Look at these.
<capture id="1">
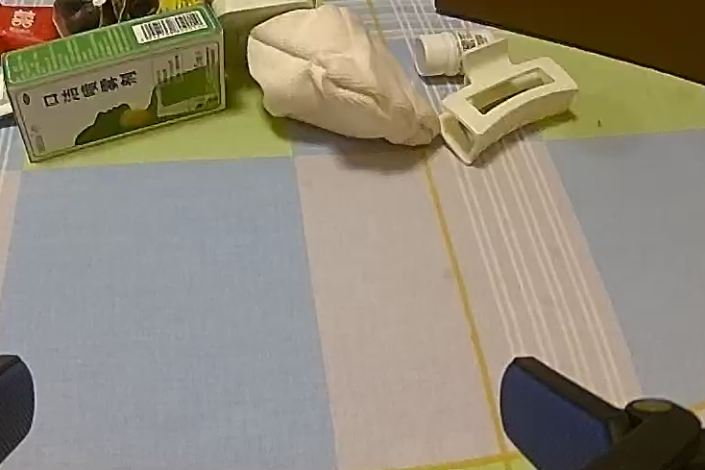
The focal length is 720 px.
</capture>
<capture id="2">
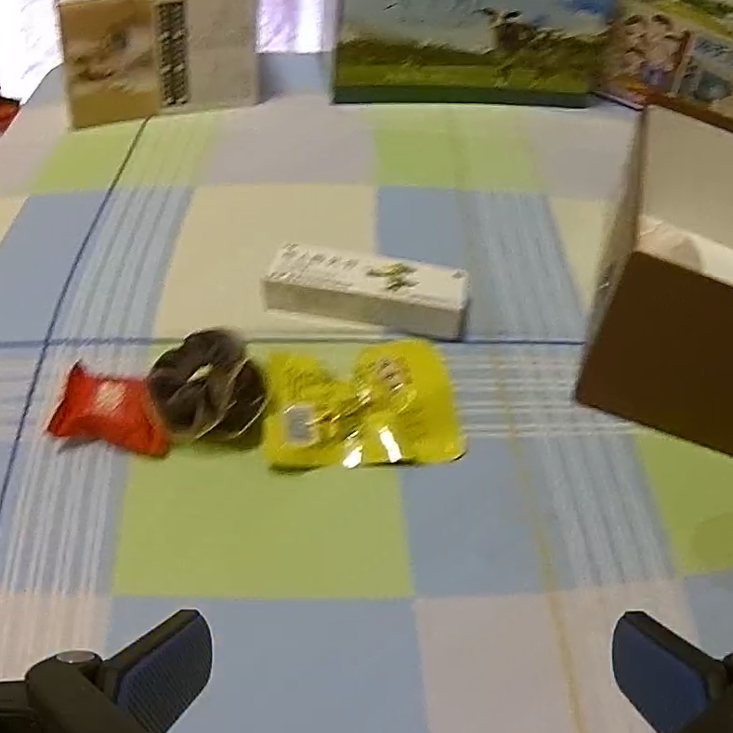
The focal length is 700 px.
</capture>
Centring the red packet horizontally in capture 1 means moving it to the right.
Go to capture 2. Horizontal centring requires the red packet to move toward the right.
